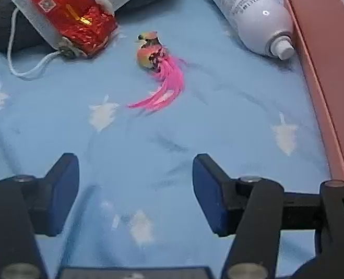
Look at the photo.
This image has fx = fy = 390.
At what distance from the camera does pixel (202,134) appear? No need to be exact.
In this image, the depth of pixel (202,134) is roughly 34 cm.

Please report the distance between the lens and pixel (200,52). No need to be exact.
The estimated depth of pixel (200,52) from the camera is 42 cm.

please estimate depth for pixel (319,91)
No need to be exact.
The z-distance from the camera to pixel (319,91) is 32 cm.

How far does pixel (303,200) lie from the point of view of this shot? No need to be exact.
Pixel (303,200) sits 9 cm from the camera.

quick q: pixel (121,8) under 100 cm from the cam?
Yep.

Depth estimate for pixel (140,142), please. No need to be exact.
The depth of pixel (140,142) is 34 cm.

